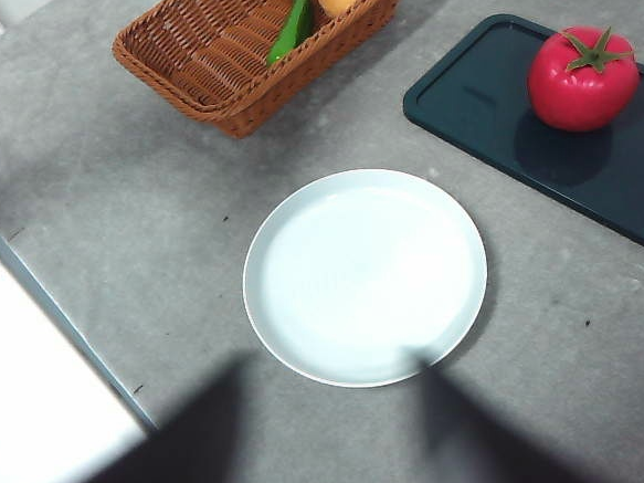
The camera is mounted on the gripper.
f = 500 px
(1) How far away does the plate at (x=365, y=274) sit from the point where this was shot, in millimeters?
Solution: 391 millimeters.
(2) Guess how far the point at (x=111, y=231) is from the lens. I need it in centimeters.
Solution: 46.8 centimeters.
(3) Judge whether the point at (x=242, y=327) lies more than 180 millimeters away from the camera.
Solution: Yes.
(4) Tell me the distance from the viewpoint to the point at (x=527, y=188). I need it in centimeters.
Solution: 40.7 centimeters.
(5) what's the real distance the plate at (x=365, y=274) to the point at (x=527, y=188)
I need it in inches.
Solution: 6.0 inches.
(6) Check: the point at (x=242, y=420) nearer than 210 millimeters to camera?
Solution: Yes.
